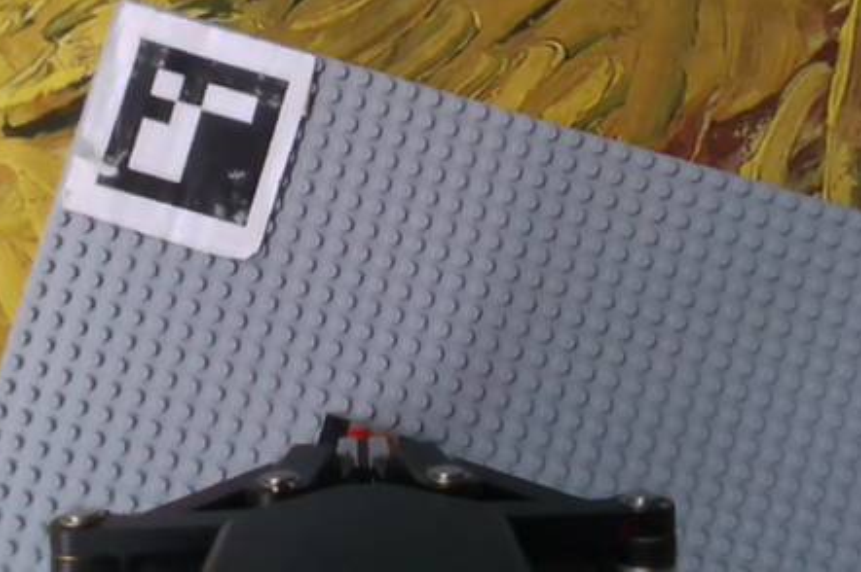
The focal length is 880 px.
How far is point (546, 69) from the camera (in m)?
0.288
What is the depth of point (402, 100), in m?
0.286
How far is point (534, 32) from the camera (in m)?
0.289
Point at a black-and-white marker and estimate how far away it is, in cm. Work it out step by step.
Location: (199, 94)
Edge pixels: (156, 235), (219, 28)
Apparent size = √((219 − 156)² + (235 − 28)²) = 216 px
Real size ≈ 7.0 cm
Depth = focal length × real size / apparent size = 880 × 7.0 / 216 = 28.5 cm
